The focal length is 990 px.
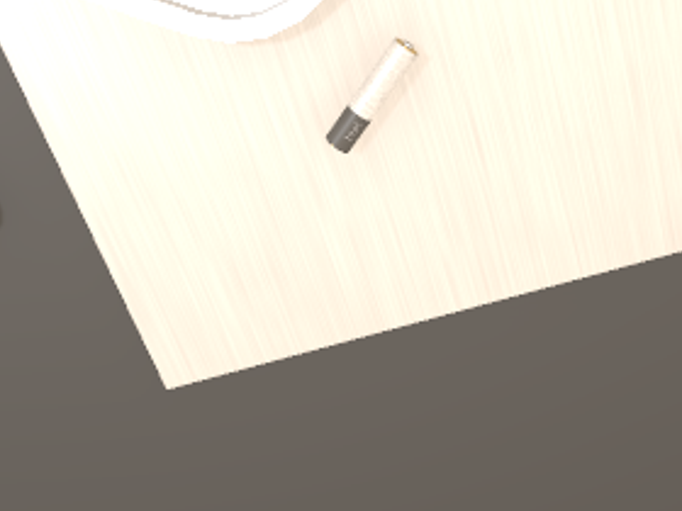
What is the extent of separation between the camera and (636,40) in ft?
1.182

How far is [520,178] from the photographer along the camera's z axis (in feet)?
1.257

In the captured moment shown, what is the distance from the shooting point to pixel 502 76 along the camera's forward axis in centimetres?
36.6

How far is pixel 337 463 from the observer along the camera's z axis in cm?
44.5

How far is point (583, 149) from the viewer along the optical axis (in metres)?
0.378

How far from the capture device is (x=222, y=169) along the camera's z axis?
381 millimetres

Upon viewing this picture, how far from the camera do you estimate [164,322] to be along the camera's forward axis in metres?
0.411
